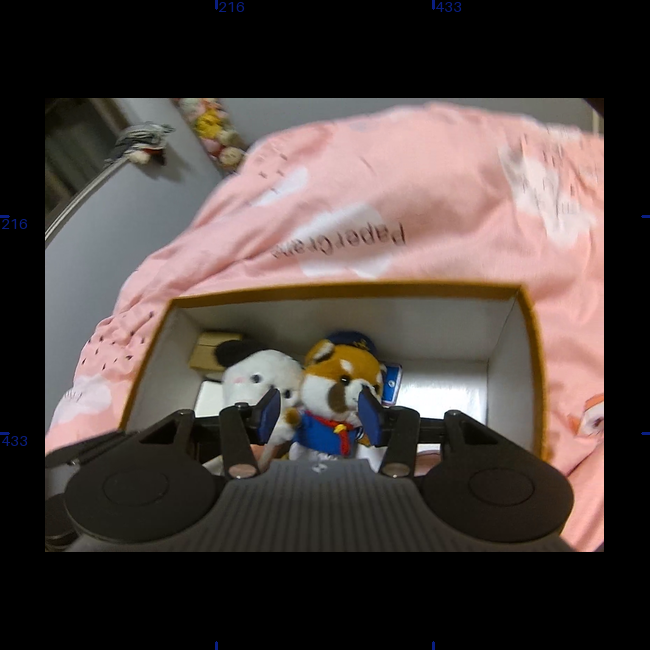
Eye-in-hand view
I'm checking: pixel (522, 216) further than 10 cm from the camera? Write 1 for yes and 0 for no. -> 1
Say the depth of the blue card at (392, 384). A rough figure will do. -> around 22 cm
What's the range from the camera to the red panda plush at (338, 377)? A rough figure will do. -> around 19 cm
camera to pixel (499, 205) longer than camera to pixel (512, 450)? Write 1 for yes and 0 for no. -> 1
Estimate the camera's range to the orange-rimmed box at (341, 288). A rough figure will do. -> around 16 cm
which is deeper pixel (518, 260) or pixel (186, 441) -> pixel (518, 260)
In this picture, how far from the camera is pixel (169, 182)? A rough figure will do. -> around 122 cm
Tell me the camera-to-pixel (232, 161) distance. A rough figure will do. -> around 146 cm
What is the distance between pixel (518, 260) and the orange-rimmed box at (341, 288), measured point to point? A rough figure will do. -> around 20 cm
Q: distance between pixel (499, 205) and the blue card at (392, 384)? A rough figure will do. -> around 24 cm
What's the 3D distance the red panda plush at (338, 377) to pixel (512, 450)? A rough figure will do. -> around 14 cm
